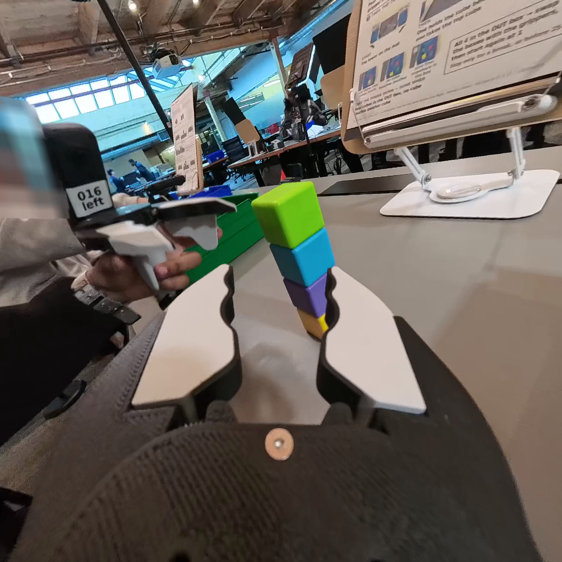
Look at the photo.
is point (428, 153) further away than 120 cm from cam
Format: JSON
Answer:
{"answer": true}
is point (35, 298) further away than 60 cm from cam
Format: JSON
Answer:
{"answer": false}
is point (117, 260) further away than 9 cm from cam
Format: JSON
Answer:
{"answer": true}
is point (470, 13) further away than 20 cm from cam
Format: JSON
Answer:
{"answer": true}
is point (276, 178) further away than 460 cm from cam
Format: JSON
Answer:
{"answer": false}
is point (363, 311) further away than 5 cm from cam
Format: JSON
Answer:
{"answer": true}
